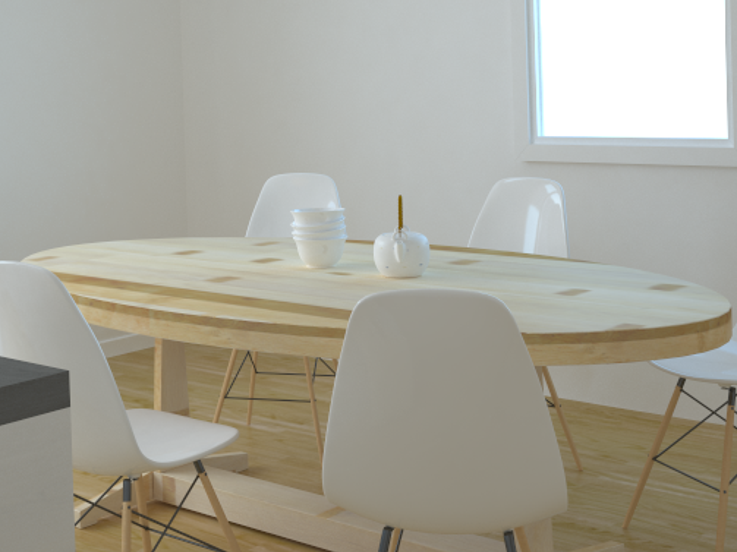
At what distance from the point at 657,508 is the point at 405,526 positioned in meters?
1.64

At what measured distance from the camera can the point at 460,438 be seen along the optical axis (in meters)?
2.27

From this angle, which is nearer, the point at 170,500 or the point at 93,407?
the point at 93,407

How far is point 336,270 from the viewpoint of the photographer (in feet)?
11.6

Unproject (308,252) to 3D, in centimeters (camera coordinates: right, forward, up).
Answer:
(-16, 355, 6)

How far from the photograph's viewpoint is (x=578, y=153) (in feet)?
15.7

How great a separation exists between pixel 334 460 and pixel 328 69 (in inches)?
134

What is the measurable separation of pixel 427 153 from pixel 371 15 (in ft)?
2.07

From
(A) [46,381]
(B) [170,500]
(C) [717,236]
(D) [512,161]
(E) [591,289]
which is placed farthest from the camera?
(D) [512,161]

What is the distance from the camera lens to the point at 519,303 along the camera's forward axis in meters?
2.99

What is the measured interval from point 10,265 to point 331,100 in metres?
3.08

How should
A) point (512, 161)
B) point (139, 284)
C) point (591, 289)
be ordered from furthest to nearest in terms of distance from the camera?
point (512, 161) > point (139, 284) > point (591, 289)

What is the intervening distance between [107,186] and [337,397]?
3.73 meters

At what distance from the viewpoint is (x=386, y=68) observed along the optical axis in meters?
5.34

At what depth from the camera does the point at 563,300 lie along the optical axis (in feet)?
9.89

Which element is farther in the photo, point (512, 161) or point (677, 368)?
point (512, 161)

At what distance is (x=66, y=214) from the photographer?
18.5 feet

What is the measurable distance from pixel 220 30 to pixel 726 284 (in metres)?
2.61

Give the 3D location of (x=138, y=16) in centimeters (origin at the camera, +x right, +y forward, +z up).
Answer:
(-106, 586, 119)

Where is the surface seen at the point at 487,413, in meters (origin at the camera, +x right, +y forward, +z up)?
(0.20, 2.25, -0.23)

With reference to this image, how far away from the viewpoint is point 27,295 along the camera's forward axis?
260cm

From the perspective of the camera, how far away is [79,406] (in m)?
2.65

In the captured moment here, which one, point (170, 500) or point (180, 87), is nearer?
point (170, 500)
